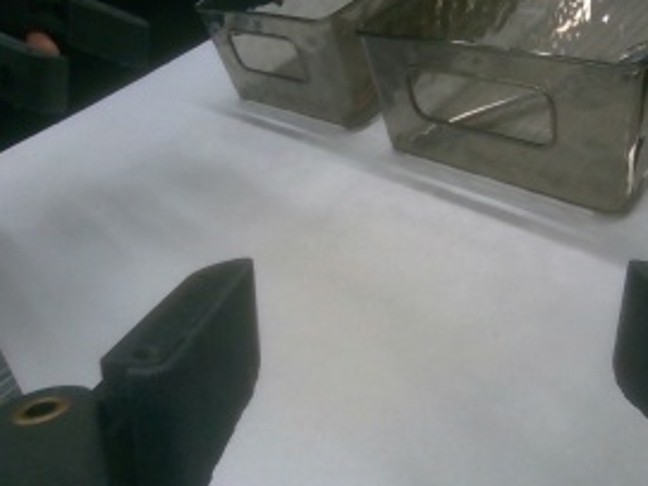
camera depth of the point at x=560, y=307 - 20 cm
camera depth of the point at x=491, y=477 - 17 cm
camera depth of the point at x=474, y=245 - 24 cm
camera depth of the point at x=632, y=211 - 23 cm
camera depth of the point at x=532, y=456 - 17 cm
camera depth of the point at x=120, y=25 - 29 cm
